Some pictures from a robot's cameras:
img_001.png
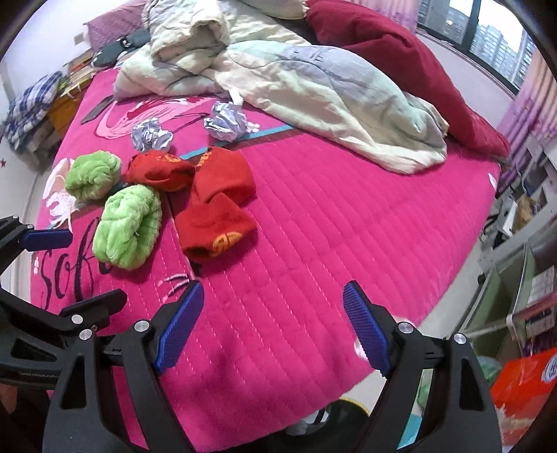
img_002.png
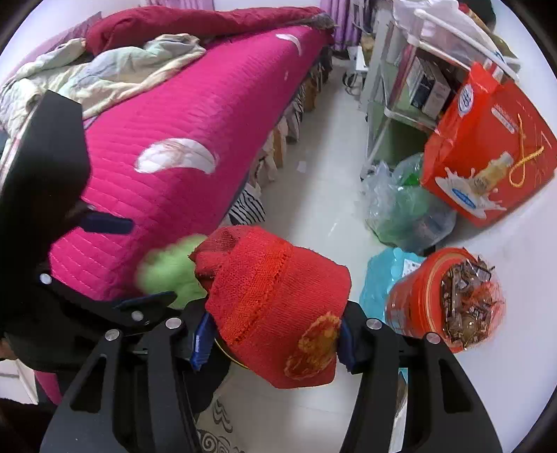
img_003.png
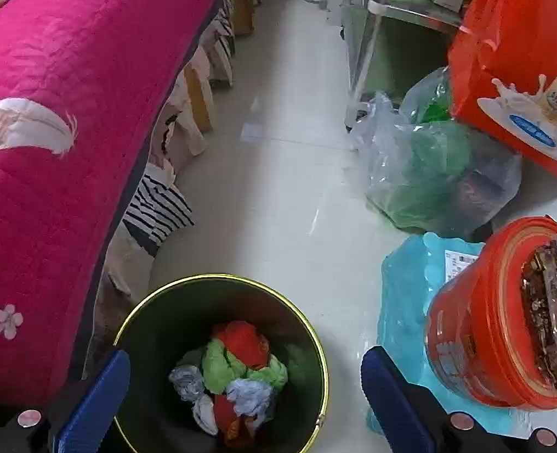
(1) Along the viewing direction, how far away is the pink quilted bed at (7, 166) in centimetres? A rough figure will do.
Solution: 19 centimetres.
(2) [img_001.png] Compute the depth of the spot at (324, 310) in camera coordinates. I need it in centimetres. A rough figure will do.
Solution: 18 centimetres.
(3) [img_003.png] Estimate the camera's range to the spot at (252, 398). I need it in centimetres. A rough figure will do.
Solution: 44 centimetres.
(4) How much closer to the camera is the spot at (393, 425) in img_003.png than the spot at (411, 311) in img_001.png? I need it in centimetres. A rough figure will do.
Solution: 11 centimetres.
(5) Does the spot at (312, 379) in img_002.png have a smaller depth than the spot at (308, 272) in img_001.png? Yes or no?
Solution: Yes.
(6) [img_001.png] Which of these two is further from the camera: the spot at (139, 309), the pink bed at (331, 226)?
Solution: The pink bed at (331, 226).
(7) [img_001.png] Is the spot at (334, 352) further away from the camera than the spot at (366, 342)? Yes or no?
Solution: Yes.
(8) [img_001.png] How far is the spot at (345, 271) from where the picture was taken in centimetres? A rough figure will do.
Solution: 20 centimetres.
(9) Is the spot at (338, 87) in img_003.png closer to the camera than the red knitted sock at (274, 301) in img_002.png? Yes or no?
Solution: No.
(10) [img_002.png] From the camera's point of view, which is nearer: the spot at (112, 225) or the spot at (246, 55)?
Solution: The spot at (112, 225).
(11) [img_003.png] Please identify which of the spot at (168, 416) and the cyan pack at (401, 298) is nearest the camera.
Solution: The spot at (168, 416).
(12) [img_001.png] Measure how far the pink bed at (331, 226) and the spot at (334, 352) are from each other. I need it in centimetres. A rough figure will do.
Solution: 13 centimetres.
